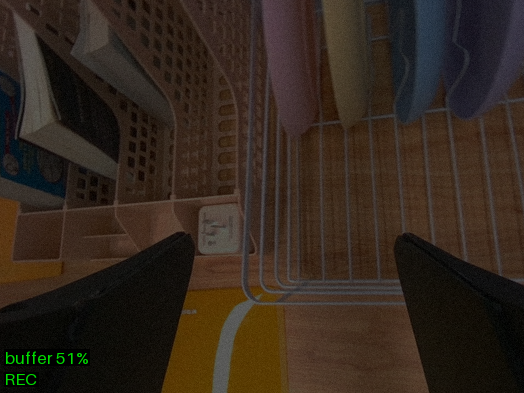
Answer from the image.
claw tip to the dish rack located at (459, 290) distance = 0.07 m
